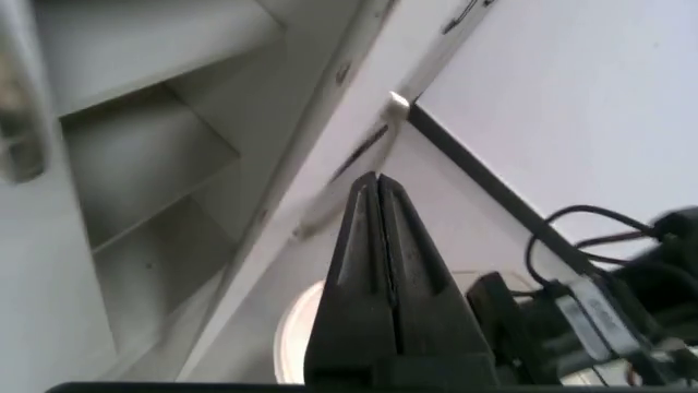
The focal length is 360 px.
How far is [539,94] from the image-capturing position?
41.29 inches

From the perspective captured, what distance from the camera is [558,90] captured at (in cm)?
102.6

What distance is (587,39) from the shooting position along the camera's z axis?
938 millimetres
